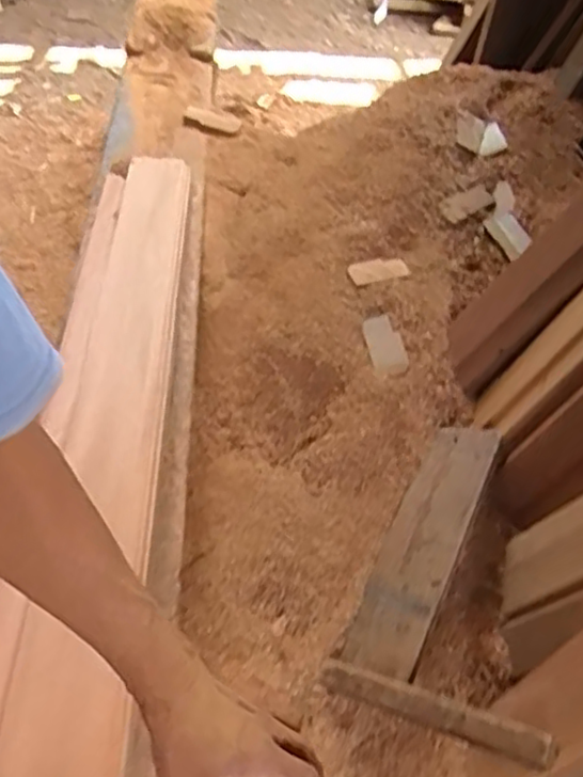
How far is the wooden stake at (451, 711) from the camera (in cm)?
81.3
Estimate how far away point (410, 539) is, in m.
0.980
